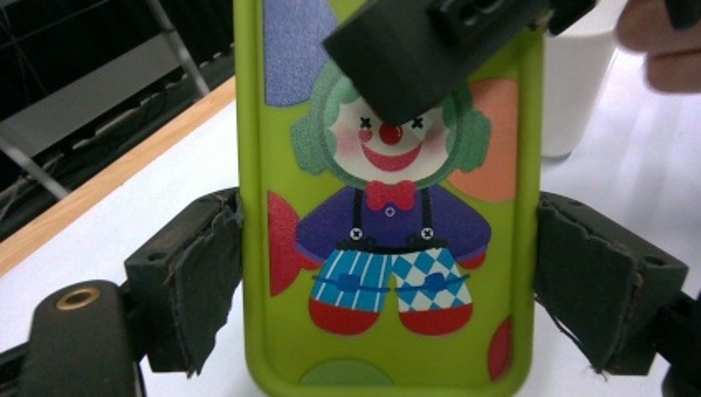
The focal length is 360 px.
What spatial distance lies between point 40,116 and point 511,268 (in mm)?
1722

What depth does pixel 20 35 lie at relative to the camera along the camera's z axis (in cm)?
142.5

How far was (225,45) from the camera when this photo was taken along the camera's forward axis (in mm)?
2278

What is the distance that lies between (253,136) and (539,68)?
68 mm

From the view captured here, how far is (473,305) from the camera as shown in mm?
85

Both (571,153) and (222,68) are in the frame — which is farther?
(222,68)

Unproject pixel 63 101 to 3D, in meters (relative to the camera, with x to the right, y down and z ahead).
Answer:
(-1.079, -0.367, 1.339)

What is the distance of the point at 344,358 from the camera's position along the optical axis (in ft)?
0.29

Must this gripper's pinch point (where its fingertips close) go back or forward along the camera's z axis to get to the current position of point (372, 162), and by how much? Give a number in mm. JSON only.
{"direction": "back", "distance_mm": 29}

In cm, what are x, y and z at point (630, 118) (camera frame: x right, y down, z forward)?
(21.3, -6.2, 27.1)

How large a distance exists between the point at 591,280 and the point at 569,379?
132 mm

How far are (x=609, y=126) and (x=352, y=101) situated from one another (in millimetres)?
272

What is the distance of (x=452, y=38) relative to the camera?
71mm

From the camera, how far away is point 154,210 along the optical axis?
32.2 centimetres

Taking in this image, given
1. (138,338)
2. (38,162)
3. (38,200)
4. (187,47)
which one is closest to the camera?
(138,338)

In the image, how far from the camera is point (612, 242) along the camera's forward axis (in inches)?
2.56

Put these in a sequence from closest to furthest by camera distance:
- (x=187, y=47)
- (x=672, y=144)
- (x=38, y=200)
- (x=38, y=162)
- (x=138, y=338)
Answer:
(x=138, y=338) → (x=672, y=144) → (x=38, y=200) → (x=38, y=162) → (x=187, y=47)

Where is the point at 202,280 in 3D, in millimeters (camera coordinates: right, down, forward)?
(-29, 16, 70)

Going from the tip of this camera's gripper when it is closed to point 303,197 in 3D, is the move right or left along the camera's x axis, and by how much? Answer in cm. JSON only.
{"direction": "left", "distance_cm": 2.1}

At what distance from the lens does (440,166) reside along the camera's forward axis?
0.08 m

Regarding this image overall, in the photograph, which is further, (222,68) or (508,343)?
(222,68)

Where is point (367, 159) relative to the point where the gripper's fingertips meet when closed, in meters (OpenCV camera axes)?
(-0.006, -0.017, -0.029)

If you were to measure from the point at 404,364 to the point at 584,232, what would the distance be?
50 millimetres

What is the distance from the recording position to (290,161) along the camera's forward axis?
0.09 m

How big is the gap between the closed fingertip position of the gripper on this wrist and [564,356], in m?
0.13

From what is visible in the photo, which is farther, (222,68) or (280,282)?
(222,68)

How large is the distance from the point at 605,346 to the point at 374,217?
1.99 inches
